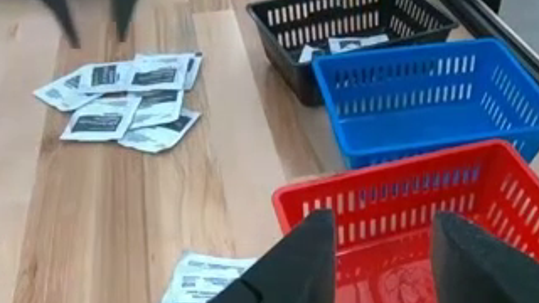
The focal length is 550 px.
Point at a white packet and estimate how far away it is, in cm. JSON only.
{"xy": [101, 120], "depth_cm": 43.8}
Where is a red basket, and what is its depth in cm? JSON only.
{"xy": [475, 180], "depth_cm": 34.9}
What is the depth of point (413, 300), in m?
0.317
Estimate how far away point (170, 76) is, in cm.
48.5
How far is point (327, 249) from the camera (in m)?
0.087
